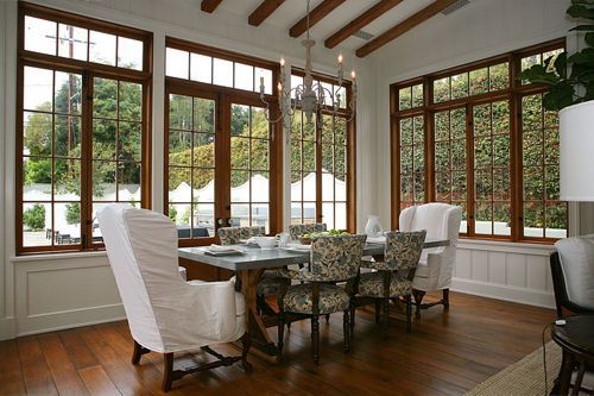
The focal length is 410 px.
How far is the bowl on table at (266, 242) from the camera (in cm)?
356.4
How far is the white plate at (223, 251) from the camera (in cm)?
321.4
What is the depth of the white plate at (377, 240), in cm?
422.5
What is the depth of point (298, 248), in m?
3.525
